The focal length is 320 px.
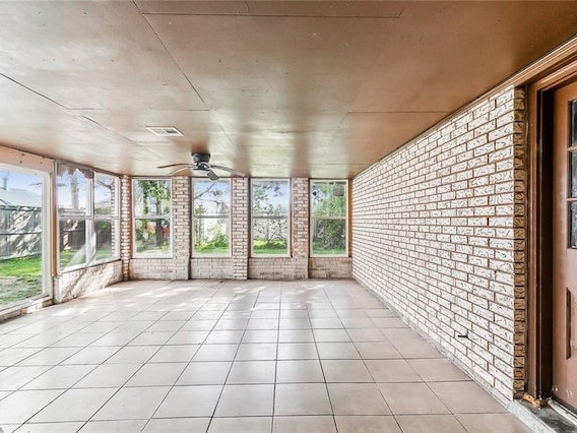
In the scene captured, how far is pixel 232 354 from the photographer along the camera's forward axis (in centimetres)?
336

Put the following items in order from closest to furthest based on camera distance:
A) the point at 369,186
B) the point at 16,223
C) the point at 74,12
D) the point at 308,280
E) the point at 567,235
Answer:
the point at 74,12, the point at 567,235, the point at 16,223, the point at 369,186, the point at 308,280

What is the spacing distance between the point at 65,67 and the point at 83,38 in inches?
18.7

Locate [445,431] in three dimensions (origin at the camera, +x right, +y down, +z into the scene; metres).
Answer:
(1.06, 1.45, 2.14)

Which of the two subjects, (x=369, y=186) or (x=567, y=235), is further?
(x=369, y=186)

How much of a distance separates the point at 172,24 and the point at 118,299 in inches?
210

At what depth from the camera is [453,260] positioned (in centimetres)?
309

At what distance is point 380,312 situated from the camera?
189 inches

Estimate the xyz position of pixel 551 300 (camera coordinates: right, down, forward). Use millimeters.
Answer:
(1862, 594, 2239)

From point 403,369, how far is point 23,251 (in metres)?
5.63

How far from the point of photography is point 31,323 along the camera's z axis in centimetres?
441

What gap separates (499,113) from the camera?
2462mm

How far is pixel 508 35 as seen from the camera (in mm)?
1757

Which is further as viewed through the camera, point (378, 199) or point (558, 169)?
point (378, 199)

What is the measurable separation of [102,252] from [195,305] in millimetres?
3054

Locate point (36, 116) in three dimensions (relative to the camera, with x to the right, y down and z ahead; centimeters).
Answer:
(-250, -99, 316)

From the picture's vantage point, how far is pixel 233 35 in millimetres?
1762

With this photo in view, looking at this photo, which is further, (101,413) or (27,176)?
(27,176)

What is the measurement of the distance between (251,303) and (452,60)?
447cm

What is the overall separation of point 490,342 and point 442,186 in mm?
1531

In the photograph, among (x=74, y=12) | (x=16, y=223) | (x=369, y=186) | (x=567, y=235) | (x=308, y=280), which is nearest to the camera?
(x=74, y=12)

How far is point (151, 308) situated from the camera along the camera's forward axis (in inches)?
202

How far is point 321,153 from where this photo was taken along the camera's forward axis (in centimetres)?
484
